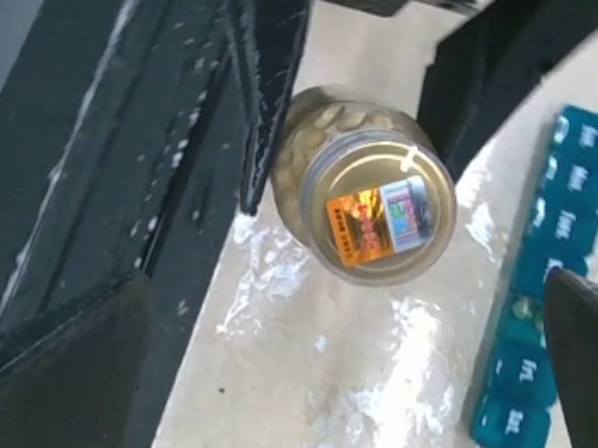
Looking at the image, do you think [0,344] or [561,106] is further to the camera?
[561,106]

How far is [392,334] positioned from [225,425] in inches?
4.17

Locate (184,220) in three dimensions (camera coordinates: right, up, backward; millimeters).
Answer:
(-66, 2, -396)

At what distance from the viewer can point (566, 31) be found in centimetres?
17.1

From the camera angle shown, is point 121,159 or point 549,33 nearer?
point 549,33

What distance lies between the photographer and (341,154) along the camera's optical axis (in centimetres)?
16.6

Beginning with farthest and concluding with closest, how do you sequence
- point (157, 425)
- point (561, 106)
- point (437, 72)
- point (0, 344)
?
point (561, 106) > point (157, 425) > point (437, 72) > point (0, 344)

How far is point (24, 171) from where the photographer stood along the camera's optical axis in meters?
0.391

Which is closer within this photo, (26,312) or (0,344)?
(0,344)

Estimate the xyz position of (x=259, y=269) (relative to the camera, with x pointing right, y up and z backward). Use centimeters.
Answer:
(-2.2, -2.6, -39.1)

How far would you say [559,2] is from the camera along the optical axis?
0.532ft

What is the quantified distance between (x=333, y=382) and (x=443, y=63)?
0.215m

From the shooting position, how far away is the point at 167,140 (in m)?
0.398

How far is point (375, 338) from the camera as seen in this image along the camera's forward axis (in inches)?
15.16

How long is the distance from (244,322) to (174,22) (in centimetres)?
18.4

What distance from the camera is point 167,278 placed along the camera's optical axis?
1.284 feet

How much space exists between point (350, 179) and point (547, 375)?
247 mm

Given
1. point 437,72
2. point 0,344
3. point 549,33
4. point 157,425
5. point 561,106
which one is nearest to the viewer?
point 0,344

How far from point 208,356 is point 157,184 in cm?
10.3

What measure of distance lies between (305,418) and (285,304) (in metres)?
0.065

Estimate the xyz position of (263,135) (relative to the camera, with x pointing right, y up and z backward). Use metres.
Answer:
(-0.011, 0.027, -0.202)

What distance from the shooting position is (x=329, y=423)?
1.241 ft

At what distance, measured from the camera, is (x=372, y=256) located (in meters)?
0.170
